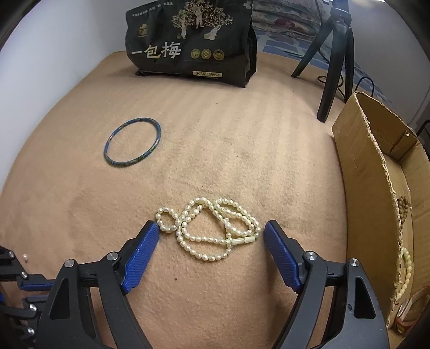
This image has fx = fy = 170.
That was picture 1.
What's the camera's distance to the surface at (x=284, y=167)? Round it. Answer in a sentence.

The z-distance from the camera to the surface at (x=284, y=167) is 14 centimeters.

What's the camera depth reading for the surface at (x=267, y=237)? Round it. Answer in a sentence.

Measured from the camera, the surface at (x=267, y=237) is 10 centimeters away.

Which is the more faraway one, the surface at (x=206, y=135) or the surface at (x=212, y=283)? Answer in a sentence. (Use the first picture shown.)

Of the surface at (x=206, y=135) and the surface at (x=212, y=283), the more distant from the viewpoint is the surface at (x=206, y=135).

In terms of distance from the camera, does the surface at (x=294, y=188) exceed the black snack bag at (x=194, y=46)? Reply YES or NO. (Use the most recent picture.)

NO

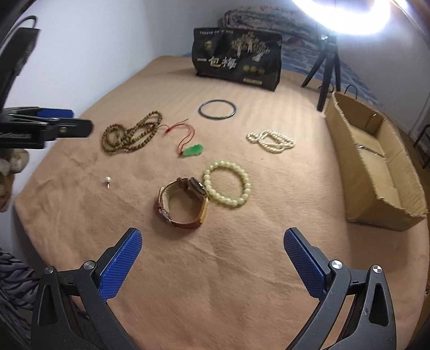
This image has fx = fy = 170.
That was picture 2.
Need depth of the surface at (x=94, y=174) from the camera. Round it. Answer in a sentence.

The photo places the surface at (x=94, y=174) at a depth of 23 centimeters.

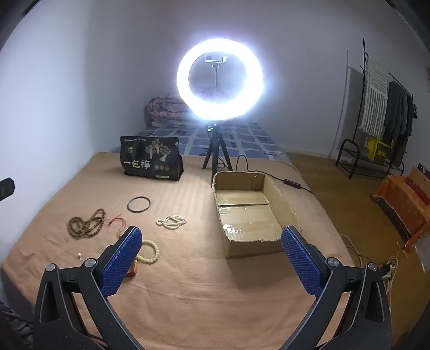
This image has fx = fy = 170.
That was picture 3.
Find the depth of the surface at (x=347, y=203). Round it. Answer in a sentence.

The estimated depth of the surface at (x=347, y=203) from the camera is 100 centimeters.

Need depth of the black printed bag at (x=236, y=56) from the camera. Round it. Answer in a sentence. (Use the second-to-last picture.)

The camera depth at the black printed bag at (x=236, y=56) is 34 centimeters.

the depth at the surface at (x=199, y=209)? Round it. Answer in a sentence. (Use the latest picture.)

The camera depth at the surface at (x=199, y=209) is 45 centimeters.

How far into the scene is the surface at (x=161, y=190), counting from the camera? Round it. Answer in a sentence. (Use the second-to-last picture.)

The estimated depth of the surface at (x=161, y=190) from the camera is 19 centimeters.

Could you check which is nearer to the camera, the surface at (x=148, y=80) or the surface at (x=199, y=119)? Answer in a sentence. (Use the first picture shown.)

Of the surface at (x=199, y=119) and the surface at (x=148, y=80), the one nearer the lens is the surface at (x=199, y=119).

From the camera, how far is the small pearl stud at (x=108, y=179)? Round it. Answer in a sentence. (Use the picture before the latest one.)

The small pearl stud at (x=108, y=179) is at a depth of 22 centimeters.

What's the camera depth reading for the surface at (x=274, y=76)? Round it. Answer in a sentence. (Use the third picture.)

The depth of the surface at (x=274, y=76) is 141 centimeters.

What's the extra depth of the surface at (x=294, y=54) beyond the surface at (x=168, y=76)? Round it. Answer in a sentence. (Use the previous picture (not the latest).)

Depth-wise, the surface at (x=294, y=54) exceeds the surface at (x=168, y=76) by 29 centimeters.

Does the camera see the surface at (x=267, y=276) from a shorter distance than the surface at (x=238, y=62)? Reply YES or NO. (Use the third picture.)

YES

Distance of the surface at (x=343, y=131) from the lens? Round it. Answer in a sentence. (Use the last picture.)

The surface at (x=343, y=131) appears at a camera distance of 161 centimeters.

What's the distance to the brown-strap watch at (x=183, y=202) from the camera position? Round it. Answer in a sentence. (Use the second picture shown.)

The distance from the camera to the brown-strap watch at (x=183, y=202) is 20 centimeters.

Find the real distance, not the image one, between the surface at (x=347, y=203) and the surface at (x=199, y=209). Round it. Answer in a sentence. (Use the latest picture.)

Between the surface at (x=347, y=203) and the surface at (x=199, y=209), the distance is 126 centimeters.

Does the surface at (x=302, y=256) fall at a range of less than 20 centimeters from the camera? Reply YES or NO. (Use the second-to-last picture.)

YES

